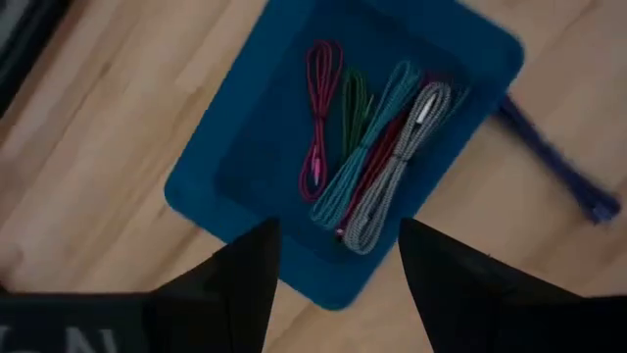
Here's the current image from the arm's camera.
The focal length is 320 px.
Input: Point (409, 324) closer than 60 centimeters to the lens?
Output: yes
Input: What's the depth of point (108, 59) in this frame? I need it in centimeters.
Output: I'd estimate 32 centimeters.
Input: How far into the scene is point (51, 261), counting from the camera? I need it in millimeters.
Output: That's 363 millimeters.
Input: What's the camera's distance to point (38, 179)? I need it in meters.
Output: I'd estimate 0.35 meters.
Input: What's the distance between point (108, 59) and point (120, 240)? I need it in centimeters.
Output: Around 19 centimeters.
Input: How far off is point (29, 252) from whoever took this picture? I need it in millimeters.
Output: 364 millimeters from the camera.
